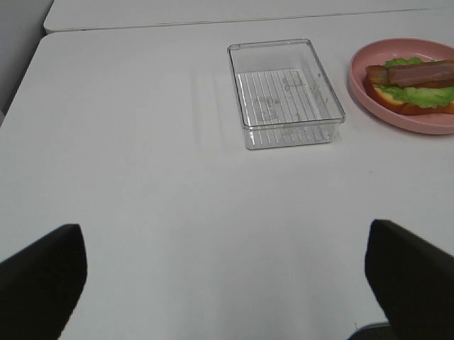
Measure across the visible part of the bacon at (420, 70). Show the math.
True span ≈ 3.1 cm
Edges: (420, 63), (422, 83)
Span in pixels = √((422 − 420)² + (83 − 63)²) = 20 px
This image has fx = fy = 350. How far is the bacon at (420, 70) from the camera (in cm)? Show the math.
Distance from the camera = focal length × true span ÷ span in pixels = 350 × 3.1 ÷ 20 = 54.2 cm
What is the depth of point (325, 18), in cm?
70.3
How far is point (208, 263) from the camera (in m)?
0.373
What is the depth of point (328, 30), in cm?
67.3
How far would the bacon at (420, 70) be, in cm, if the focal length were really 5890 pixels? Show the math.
Distance from the camera = focal length × true span ÷ span in pixels = 5890 × 3.1 ÷ 20 = 913.0 cm
